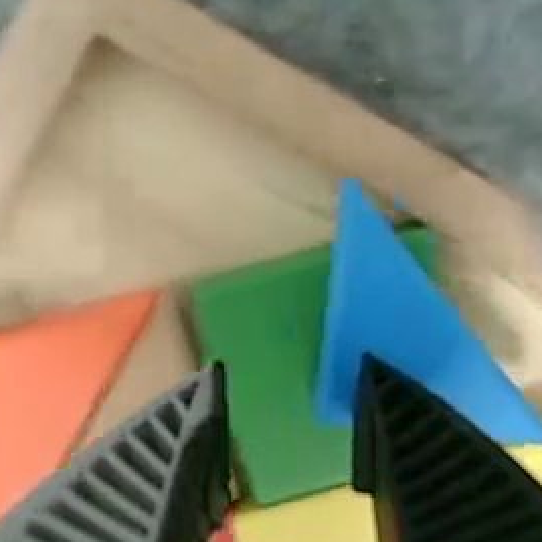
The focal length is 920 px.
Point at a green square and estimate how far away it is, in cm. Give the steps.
Position in the image: (259, 314)
Opposite edges: (257, 264), (314, 491)
Span in the image = √((314 - 257)² + (491 - 264)²) = 234 px
Actual span ≈ 3.4 cm
Depth = focal length × actual span / span in the image = 920 × 3.4 / 234 = 13.4 cm
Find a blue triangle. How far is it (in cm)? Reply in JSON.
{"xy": [385, 310], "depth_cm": 12.8}
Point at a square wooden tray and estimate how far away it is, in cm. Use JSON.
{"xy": [134, 148], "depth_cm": 13.2}
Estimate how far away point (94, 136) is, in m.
0.132
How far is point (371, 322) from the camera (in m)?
0.128
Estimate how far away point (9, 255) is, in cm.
13.5
